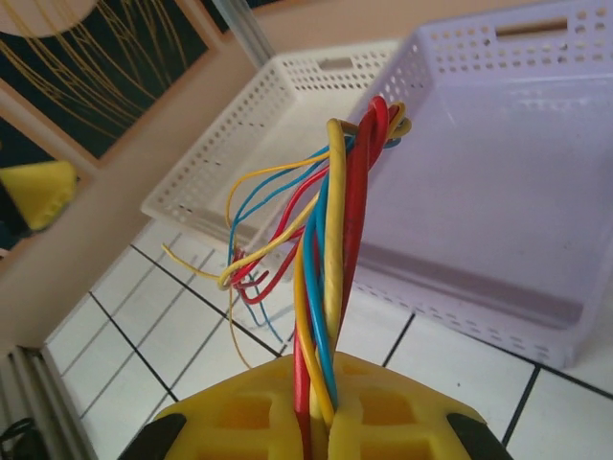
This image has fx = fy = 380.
Length of the straight line joining the point at [103, 170] and the point at [498, 268] in m?
0.643 m
So how far away from us is the point at [100, 387] in this picture in m?
0.473 m
Tell me how far into the scene the point at [408, 43] sits, measured from the camera. Answer in m.
0.449 m
distance the point at [542, 173] and the point at [414, 356]
Answer in m.
0.208 m
If I'm looking through this camera, how far away is the point at [542, 173] in m?
0.348 m
Tell me the distance from the viewpoint to the point at [164, 61]. Answer in m.
0.696 m
